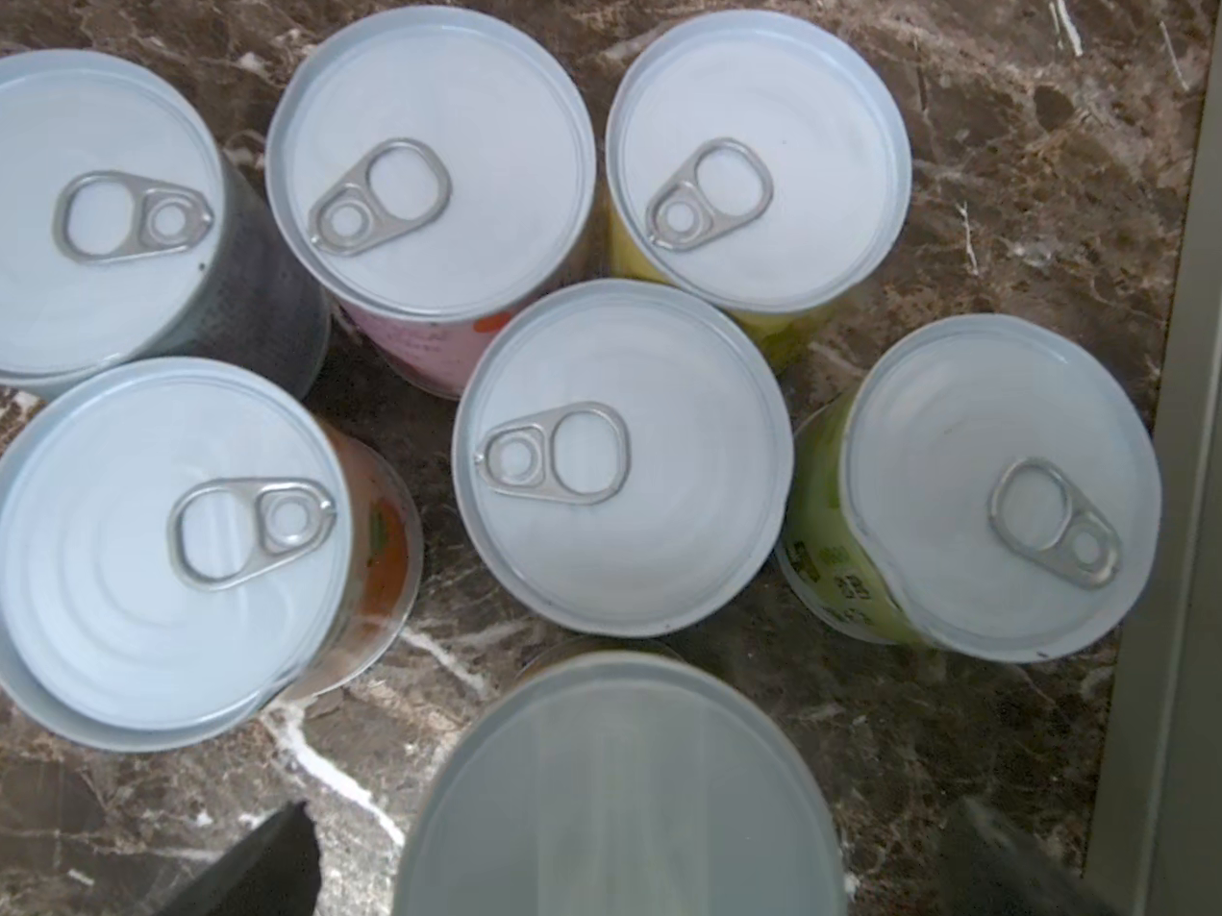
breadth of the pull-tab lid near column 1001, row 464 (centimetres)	7.1
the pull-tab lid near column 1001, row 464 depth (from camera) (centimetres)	14.9
